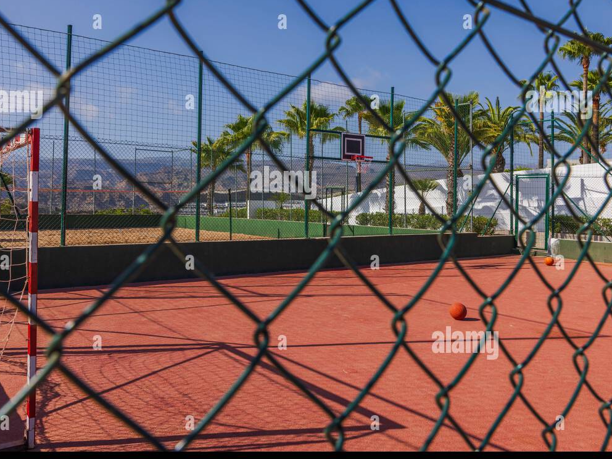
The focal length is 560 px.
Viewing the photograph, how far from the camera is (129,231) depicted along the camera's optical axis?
21.8 metres

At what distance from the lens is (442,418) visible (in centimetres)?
109

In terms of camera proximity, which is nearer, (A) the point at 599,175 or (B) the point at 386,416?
(B) the point at 386,416

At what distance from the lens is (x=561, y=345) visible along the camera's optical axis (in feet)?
19.7

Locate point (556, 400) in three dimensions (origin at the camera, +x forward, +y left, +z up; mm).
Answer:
(4270, -1849, -1265)

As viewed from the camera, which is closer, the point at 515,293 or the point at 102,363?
the point at 102,363

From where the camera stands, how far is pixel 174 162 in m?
18.3

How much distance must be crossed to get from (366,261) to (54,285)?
7.13 meters

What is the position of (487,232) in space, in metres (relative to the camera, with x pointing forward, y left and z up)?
(18.57, -5.92, -0.08)

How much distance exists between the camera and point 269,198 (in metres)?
26.3

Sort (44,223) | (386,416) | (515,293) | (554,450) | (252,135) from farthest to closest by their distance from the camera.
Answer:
(44,223)
(515,293)
(386,416)
(554,450)
(252,135)

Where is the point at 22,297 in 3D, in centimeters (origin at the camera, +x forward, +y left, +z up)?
(721, 371, -88)

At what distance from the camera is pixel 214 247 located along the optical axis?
11442mm

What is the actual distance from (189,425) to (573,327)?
523 cm

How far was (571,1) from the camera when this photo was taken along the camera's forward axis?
1503 mm

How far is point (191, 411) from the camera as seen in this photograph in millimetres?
3924

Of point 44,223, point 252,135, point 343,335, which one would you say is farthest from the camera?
point 44,223

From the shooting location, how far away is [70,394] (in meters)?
4.31

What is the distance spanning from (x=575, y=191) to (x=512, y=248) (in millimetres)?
5532

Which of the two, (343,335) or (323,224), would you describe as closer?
(343,335)

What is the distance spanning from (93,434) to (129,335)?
8.79ft

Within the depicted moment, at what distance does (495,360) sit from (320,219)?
13.1 metres

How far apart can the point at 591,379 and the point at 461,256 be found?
10.6 metres
